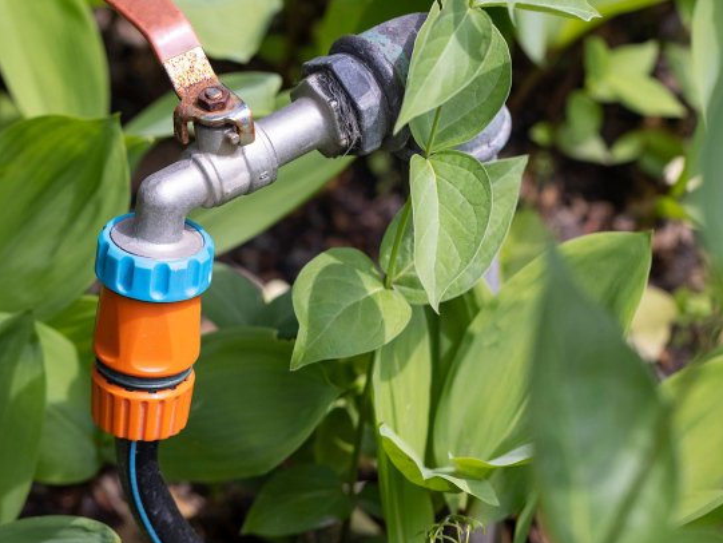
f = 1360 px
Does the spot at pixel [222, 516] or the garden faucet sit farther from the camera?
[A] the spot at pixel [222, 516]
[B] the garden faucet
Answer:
A
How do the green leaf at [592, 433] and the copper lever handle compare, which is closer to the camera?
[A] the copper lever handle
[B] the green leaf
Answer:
B
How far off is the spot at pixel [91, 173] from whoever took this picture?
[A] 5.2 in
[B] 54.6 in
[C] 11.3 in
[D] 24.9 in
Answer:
D
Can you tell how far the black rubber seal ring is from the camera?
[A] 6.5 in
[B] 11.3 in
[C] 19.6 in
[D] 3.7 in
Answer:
C
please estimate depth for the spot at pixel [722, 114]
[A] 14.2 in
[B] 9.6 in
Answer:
A
